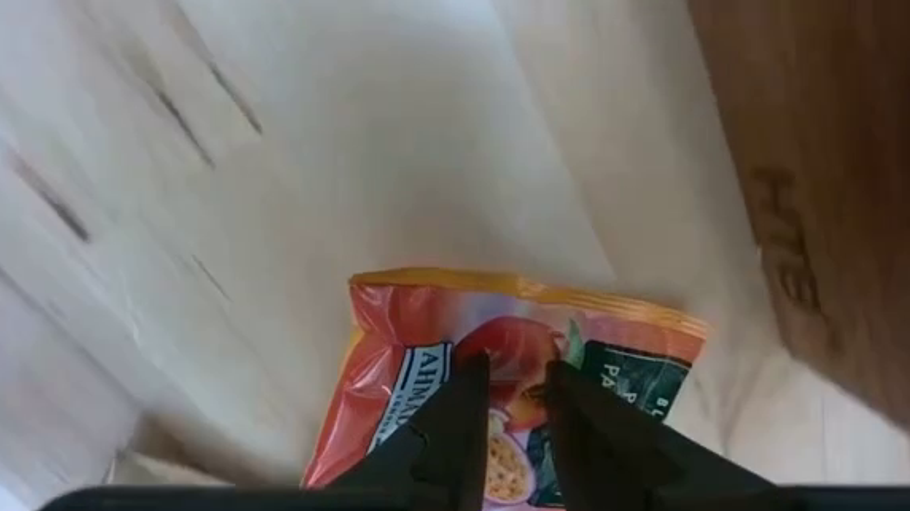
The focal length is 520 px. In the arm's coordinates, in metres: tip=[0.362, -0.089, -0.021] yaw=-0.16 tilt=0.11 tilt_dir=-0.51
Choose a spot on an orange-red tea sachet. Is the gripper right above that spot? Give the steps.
Orange-red tea sachet: pixel (503, 390)
Going straight down, the gripper lands at: (517, 378)
Error right in the picture ≈ -0.005 m
Error up in the picture ≈ 0.003 m
Picture right, in the arm's axes = (cos(yaw), sin(yaw)) = (cos(-0.16), sin(-0.16)) = (0.987, -0.159)
Picture up, in the arm's axes = (-sin(yaw), cos(yaw)) = (0.159, 0.987)
Move = error right × picture right + error up × picture up = -0.005 × (0.987, -0.159) + 0.003 × (0.159, 0.987) = (-0.004, 0.004) m
New position = tip + move = (0.362, -0.089) + (-0.004, 0.004) = (0.358, -0.085) m
Length of the move = √((-0.004)² + 0.004²) = 0.006 m
Lined up (within 0.02 m)? 0.006 < 0.02, so yes
